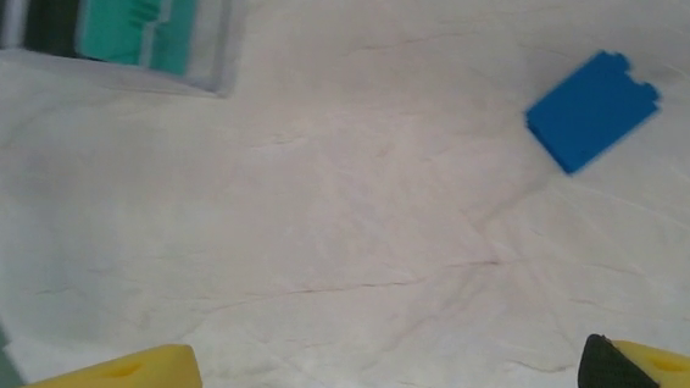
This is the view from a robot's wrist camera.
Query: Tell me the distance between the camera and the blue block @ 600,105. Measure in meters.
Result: 0.181
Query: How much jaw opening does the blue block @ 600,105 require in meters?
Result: 0.039
